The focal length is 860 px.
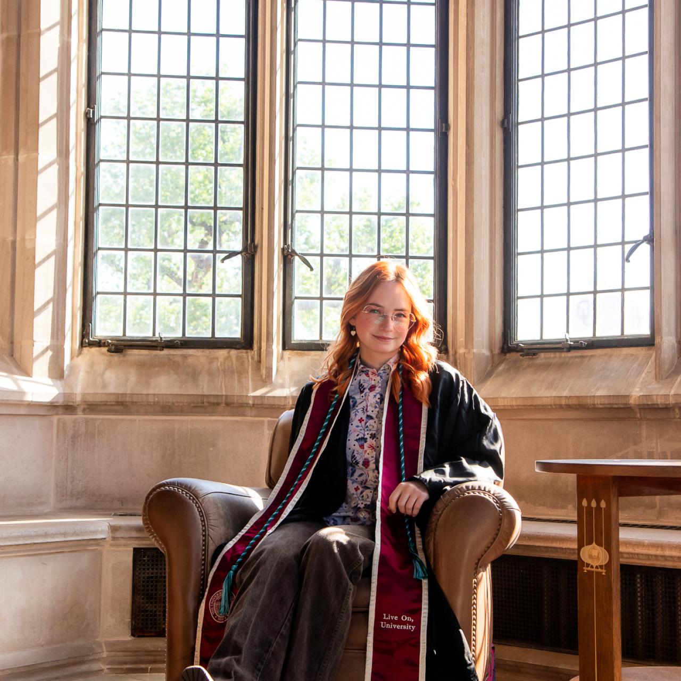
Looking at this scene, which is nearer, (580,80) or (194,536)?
(194,536)

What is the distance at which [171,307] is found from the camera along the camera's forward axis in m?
4.45

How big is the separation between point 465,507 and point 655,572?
117cm

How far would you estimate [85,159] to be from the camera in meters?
4.43

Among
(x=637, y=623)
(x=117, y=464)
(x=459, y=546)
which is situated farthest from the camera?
(x=117, y=464)

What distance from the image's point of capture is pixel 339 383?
115 inches

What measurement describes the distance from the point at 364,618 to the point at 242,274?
248 cm

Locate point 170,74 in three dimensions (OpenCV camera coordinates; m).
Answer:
(-0.89, -1.39, 4.50)

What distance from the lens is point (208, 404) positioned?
4156 mm

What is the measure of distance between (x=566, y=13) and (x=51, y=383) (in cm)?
311

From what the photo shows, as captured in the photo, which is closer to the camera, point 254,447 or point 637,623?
point 637,623

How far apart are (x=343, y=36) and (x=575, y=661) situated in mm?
3185

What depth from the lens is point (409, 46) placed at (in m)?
4.48

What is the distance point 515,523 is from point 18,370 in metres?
2.69

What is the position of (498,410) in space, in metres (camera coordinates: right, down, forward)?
(0.73, 0.32, 3.95)

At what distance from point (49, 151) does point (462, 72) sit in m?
2.09

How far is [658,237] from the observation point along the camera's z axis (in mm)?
3725

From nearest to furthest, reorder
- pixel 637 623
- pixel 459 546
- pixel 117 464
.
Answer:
pixel 459 546
pixel 637 623
pixel 117 464

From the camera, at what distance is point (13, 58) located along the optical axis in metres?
4.24

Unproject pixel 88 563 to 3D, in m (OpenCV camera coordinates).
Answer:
(-1.05, 0.93, 3.59)

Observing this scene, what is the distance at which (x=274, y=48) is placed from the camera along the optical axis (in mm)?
4383

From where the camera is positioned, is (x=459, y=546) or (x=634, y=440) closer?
(x=459, y=546)

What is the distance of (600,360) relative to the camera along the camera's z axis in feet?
12.9
